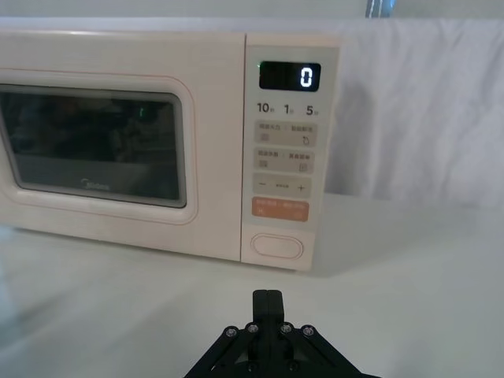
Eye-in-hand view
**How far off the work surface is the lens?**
The lens's height over the work surface is 0.244 m.

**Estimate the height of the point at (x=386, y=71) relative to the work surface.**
Measured up from the work surface, the point at (x=386, y=71) is at 0.210 m.

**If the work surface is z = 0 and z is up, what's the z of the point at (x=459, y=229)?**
The point at (x=459, y=229) is 0.000 m above the work surface.

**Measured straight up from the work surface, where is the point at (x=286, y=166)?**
The point at (x=286, y=166) is 0.137 m above the work surface.

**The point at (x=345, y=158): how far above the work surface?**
The point at (x=345, y=158) is 0.039 m above the work surface.

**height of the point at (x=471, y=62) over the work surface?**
Relative to the work surface, the height of the point at (x=471, y=62) is 0.233 m.

